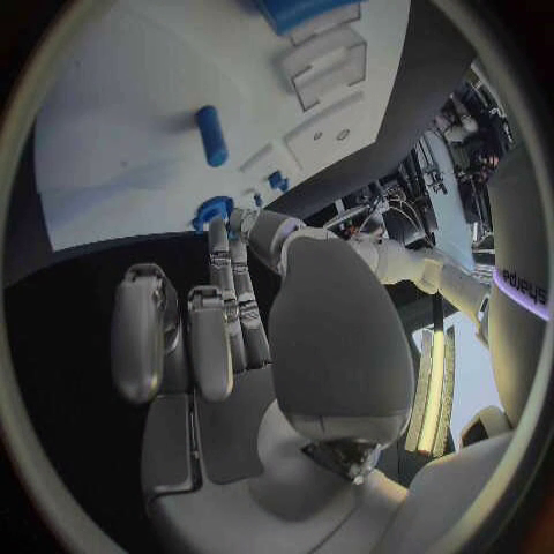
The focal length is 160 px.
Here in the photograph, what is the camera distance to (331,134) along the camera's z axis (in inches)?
7.20

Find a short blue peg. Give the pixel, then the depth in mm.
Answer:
(211,135), 92 mm

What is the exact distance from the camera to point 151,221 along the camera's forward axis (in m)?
0.189

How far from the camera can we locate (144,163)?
0.342 feet

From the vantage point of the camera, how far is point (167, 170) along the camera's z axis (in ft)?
0.431

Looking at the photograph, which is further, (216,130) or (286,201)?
(286,201)

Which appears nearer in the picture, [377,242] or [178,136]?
[178,136]

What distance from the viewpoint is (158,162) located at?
11.5cm

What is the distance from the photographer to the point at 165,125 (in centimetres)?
8.7

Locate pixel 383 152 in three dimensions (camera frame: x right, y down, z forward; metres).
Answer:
(0.292, -0.260, 0.304)

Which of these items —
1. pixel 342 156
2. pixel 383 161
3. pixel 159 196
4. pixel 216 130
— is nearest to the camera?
pixel 216 130

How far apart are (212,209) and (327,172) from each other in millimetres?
264

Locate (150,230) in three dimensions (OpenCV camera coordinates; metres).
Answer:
(-0.203, -0.060, 0.207)

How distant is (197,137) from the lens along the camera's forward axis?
4.64 inches

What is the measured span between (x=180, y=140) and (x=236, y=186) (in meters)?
0.126

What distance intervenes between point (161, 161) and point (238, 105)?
86 millimetres

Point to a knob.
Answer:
[211,212]

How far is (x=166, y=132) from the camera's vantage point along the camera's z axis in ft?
0.305

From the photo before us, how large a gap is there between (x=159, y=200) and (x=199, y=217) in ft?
0.279
